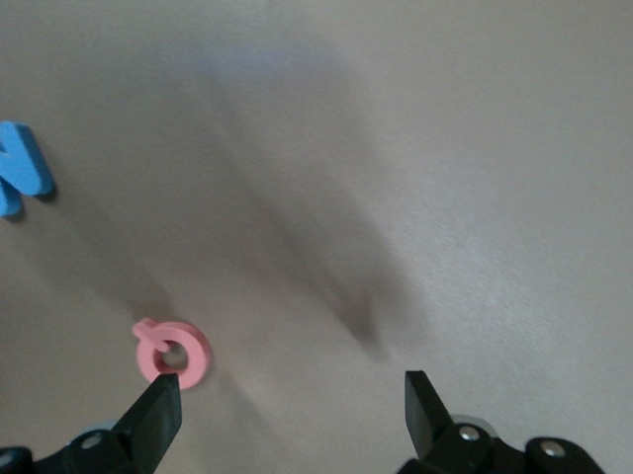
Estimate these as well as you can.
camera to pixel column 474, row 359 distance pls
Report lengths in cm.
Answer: 18.0 cm
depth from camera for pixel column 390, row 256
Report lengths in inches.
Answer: 6.8 in
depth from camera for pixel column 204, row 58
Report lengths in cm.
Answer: 16.1 cm
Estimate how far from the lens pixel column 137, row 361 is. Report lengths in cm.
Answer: 18.7 cm
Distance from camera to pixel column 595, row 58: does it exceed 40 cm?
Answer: no
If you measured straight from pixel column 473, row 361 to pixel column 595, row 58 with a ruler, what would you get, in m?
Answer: 0.141 m
